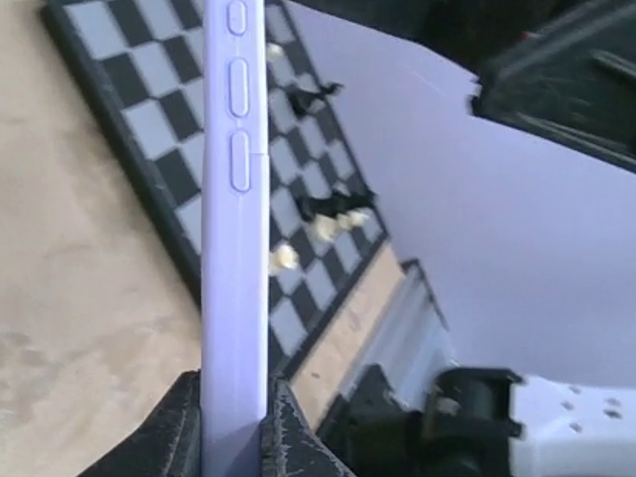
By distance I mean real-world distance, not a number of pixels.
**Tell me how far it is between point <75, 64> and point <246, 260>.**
34.5 centimeters

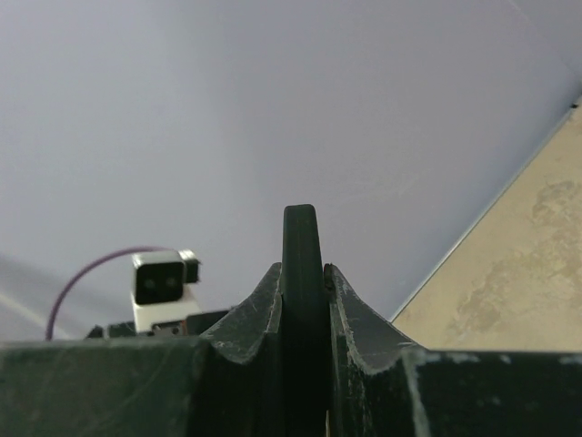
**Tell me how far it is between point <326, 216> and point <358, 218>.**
6.2 centimeters

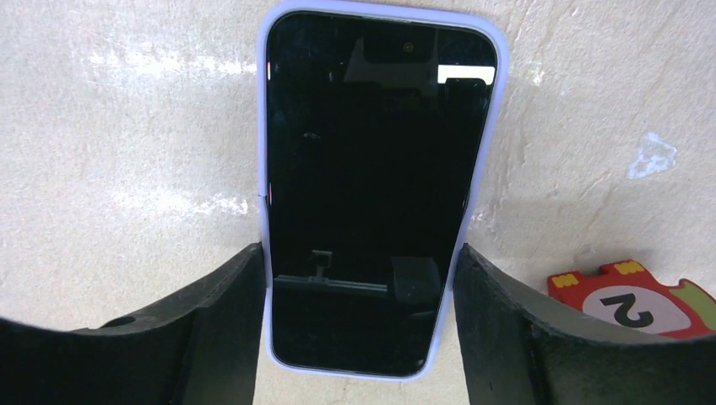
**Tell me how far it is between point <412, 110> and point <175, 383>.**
9.6 centimeters

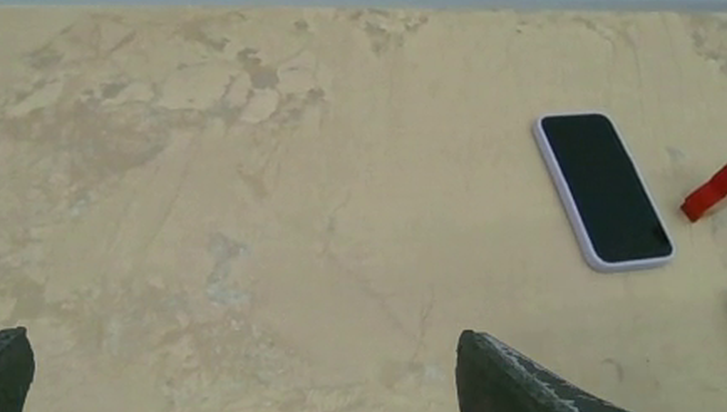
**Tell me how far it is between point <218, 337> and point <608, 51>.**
48.3 centimeters

